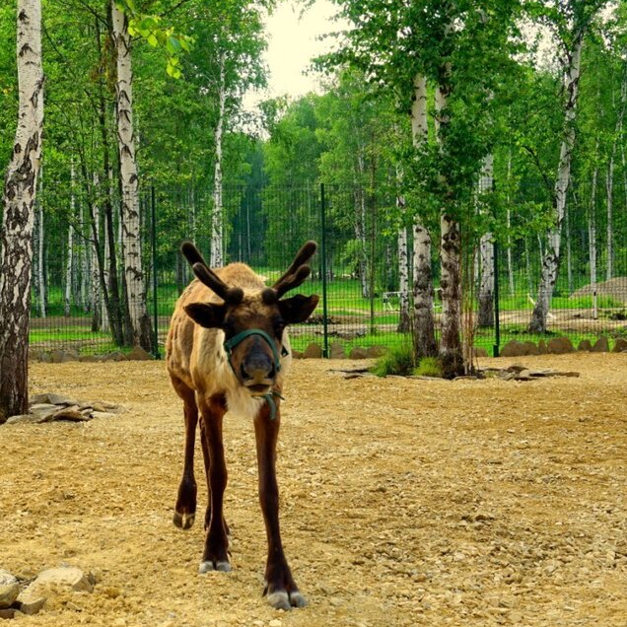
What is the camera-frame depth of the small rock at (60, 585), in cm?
408.6
